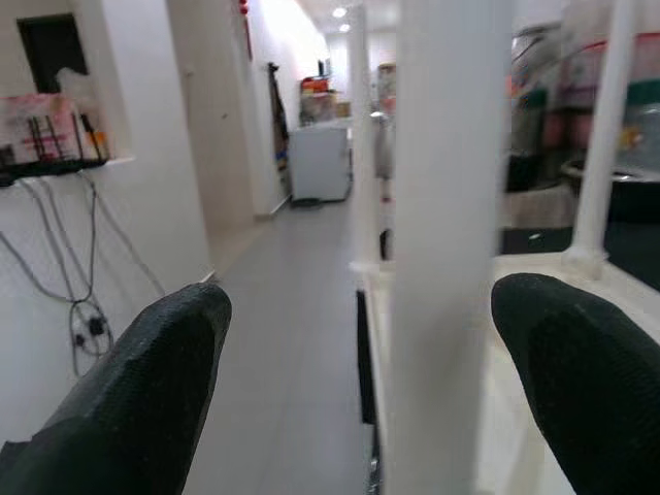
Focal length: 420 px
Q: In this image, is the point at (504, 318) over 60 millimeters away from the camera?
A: Yes.
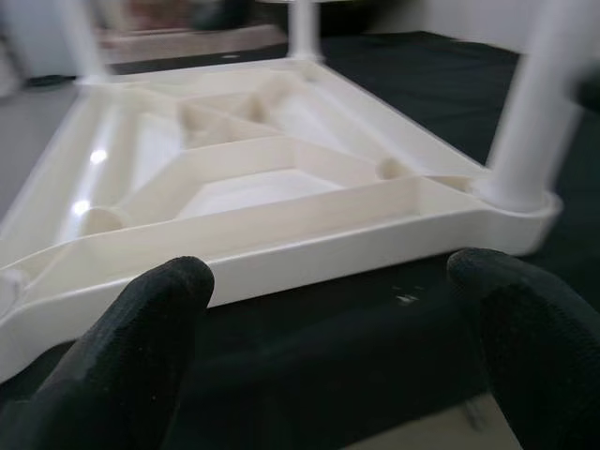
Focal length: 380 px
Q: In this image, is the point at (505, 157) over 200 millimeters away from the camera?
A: Yes.
